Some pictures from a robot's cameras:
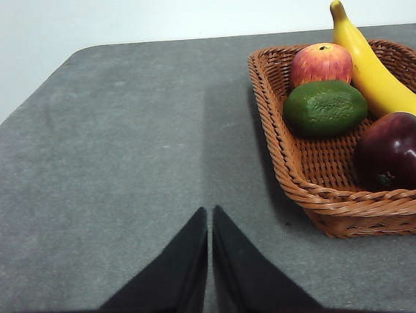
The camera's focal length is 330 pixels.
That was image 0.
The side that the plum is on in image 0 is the right.
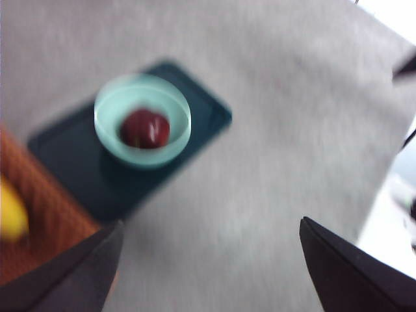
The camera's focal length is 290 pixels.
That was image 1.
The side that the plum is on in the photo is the left.
